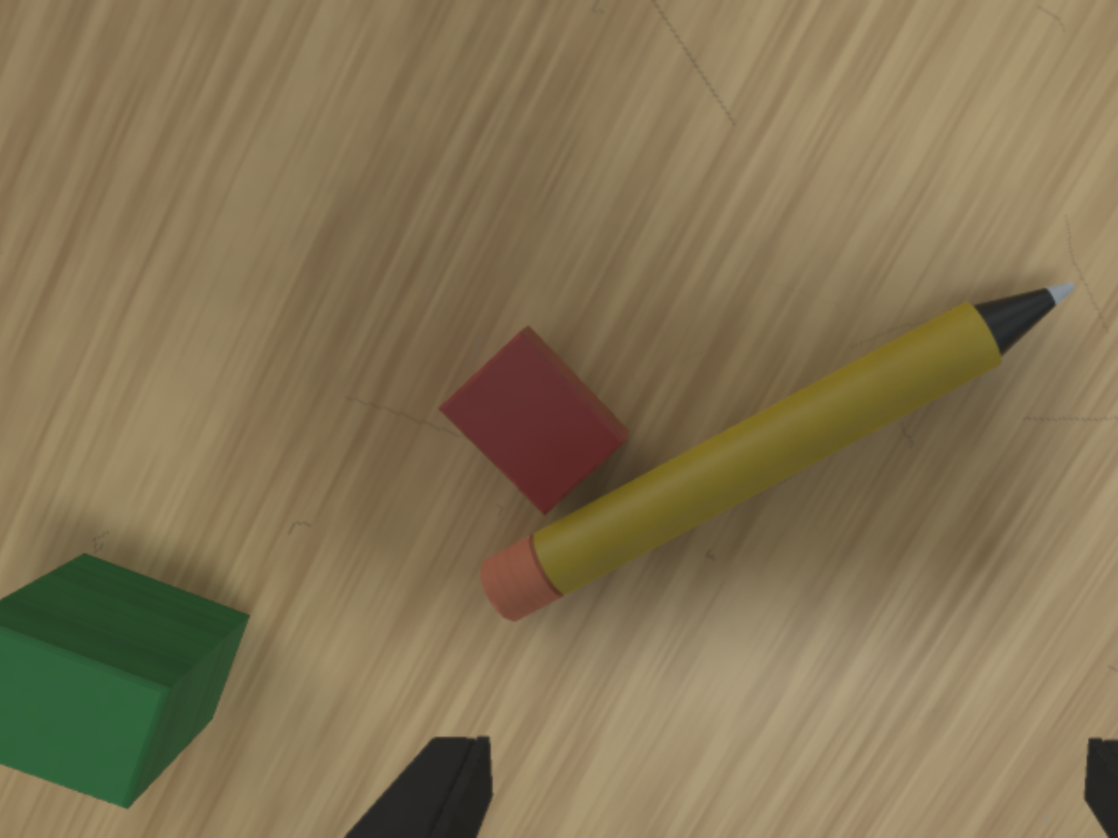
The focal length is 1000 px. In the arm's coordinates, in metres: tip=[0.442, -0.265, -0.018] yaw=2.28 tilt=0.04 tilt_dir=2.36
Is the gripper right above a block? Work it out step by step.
Block: pixel (535, 419)
Spot straight below the gripper: (762, 635)
Offset right in the image ~ -0.042 m
Offset up in the image ~ 0.046 m
Image right, in the arm's axes = (cos(yaw), sin(yaw)) = (cos(2.28), sin(2.28)) = (-0.651, 0.759)
Image up, in the arm's axes = (-sin(yaw), cos(yaw)) = (-0.759, -0.651)
Move = offset right * image right + offset up * image up = -0.042 * (-0.651, 0.759) + 0.046 * (-0.759, -0.651) = (-0.008, -0.062) m
New position = tip + move = (0.442, -0.265) + (-0.008, -0.062) = (0.434, -0.327) m
Length of the move = sqrt((-0.008)**2 + (-0.062)**2) = 0.063 m
Lined up (within 0.02 m)? 0.063 >= 0.02, so no
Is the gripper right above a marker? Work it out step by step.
Marker: pixel (762, 451)
Spot straight below the gripper: (762, 635)
Offset right in the image ~ 0.000 m
Offset up in the image ~ 0.041 m
Image right, in the arm's axes = (cos(yaw), sin(yaw)) = (cos(2.28), sin(2.28)) = (-0.651, 0.759)
Image up, in the arm's axes = (-sin(yaw), cos(yaw)) = (-0.759, -0.651)
Move = offset right * image right + offset up * image up = 0.000 * (-0.651, 0.759) + 0.041 * (-0.759, -0.651) = (-0.031, -0.027) m
New position = tip + move = (0.442, -0.265) + (-0.031, -0.027) = (0.411, -0.292) m
Length of the move = sqrt((-0.031)**2 + (-0.027)**2) = 0.041 m
Lined up (within 0.02 m)? 0.041 >= 0.02, so no
